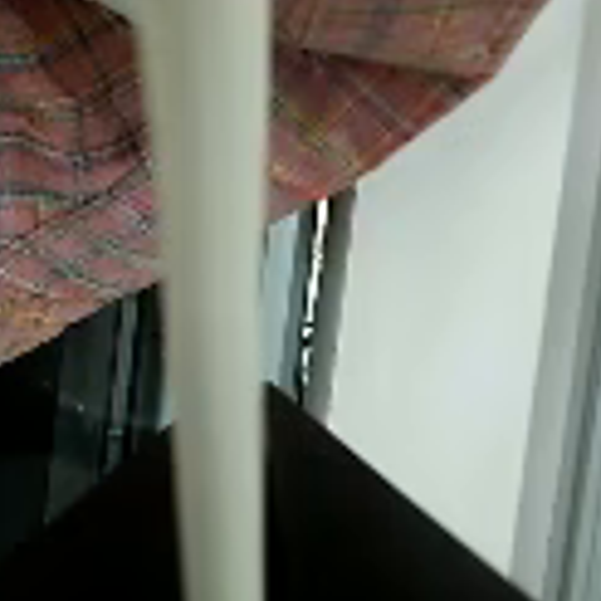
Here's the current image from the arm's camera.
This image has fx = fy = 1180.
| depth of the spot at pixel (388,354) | 12.2 inches |
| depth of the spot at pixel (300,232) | 11.6 inches |
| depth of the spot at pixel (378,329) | 12.1 inches |
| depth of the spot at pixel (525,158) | 12.4 inches |
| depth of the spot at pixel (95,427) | 11.2 inches |
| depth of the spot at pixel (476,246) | 12.3 inches |
